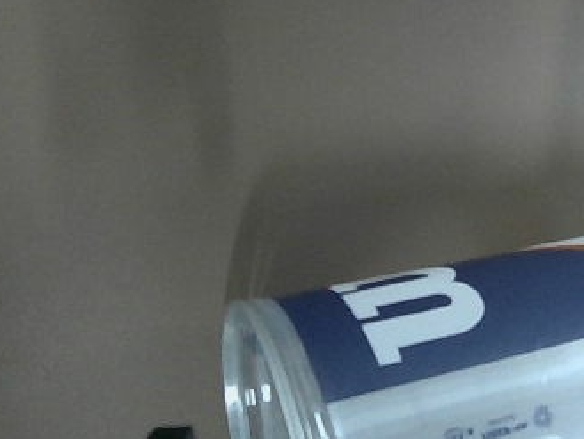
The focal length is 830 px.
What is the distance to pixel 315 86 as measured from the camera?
0.209 m

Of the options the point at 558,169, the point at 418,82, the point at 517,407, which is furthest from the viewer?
the point at 558,169

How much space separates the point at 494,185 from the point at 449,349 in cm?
7.4

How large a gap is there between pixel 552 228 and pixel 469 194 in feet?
0.107

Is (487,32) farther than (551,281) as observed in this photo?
Yes

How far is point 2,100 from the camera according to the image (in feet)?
0.621

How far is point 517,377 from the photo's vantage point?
17.4 cm

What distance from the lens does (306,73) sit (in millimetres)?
207

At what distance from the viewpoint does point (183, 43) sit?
19.7cm

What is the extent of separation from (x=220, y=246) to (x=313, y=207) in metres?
0.026

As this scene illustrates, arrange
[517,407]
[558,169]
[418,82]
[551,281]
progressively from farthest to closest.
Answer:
[558,169] > [418,82] > [551,281] > [517,407]

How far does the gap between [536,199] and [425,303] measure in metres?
0.074

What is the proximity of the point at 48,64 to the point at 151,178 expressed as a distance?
34mm

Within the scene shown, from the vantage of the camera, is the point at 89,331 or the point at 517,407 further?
the point at 89,331

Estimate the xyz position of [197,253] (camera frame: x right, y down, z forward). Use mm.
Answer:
(-23, 9, 213)

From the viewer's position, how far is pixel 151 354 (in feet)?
0.716

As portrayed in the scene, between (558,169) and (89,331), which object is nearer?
(89,331)

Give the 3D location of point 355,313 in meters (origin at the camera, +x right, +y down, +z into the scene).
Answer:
(0.014, 0.021, 0.182)

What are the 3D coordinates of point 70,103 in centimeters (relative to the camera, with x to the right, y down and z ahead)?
(-4.9, -2.6, 19.3)

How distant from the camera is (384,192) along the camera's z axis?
224mm

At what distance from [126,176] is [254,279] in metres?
0.043

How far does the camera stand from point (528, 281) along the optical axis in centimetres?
19.4

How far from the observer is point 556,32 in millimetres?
225
